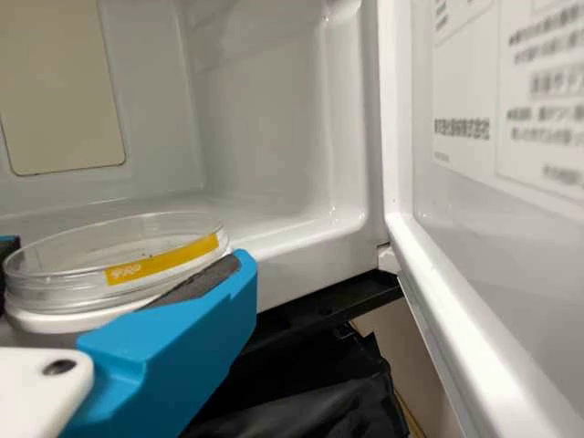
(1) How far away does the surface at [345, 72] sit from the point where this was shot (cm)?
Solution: 24.3 centimetres
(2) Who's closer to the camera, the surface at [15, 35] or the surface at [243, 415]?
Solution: the surface at [243, 415]
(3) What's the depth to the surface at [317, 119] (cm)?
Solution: 27.4 centimetres
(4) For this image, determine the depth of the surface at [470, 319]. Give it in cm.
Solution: 12.0 centimetres
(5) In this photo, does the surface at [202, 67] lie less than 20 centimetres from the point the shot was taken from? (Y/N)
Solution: N
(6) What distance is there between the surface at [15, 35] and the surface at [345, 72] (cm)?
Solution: 28.8 centimetres
